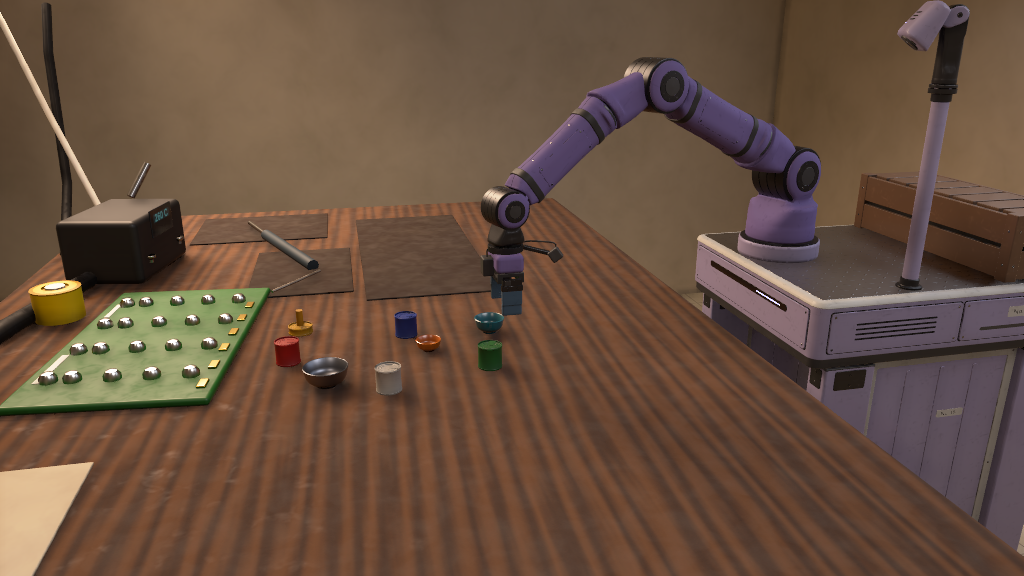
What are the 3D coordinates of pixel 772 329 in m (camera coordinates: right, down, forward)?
(0.588, 0.094, 1.732)

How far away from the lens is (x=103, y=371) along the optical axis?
155.4cm

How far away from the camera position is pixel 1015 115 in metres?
2.749

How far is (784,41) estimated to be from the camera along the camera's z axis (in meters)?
4.113

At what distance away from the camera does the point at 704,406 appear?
1449 millimetres

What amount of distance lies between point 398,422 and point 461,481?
229 millimetres

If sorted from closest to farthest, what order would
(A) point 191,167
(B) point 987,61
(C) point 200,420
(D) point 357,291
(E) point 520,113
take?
(C) point 200,420 < (D) point 357,291 < (B) point 987,61 < (A) point 191,167 < (E) point 520,113

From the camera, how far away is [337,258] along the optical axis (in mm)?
2353

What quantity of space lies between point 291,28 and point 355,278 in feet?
6.315

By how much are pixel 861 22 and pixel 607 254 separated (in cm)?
202.3

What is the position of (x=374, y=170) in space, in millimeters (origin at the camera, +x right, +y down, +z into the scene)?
(-694, -593, 3877)

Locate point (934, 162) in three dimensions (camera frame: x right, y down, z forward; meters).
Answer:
(0.851, -0.253, 1.546)

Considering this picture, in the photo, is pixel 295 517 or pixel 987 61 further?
pixel 987 61

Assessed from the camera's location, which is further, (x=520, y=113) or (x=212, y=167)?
(x=520, y=113)

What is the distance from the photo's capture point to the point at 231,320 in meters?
1.810

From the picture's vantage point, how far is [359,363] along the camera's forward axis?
1.634 m

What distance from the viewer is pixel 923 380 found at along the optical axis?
1.704m

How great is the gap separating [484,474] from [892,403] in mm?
1010

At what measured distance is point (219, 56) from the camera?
11.671ft

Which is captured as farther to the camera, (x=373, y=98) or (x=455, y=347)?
(x=373, y=98)

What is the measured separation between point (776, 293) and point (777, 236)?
180 millimetres

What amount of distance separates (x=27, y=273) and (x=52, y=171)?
1.703 ft

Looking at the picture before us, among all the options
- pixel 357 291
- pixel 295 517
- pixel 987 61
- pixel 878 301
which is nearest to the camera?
pixel 295 517
